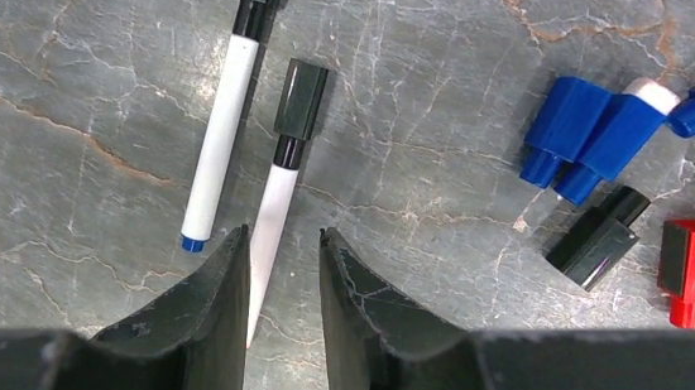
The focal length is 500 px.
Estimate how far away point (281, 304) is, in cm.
17.6
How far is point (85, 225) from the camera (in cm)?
17.7
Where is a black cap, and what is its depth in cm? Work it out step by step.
Pixel: (600, 237)
Opposite edges: (565, 274), (643, 194)
Span in pixels = √((643 - 565)² + (274 - 194)²) = 112 px
Actual span ≈ 3.3 cm
Distance from the camera = focal length · actual span / span in pixels = 500 · 3.3 / 112 = 14.7 cm
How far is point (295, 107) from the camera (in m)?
0.15
